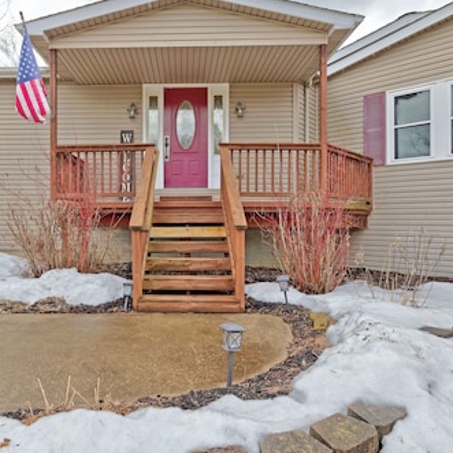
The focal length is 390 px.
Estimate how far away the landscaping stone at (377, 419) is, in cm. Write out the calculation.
Opposite edges: (347, 413), (407, 413)
True span ~ 26.8 cm
Span in the image = 407 - 347 = 60 px
Depth = focal length * true span / span in the image = 390 * 26.8 / 60 = 174.2 cm
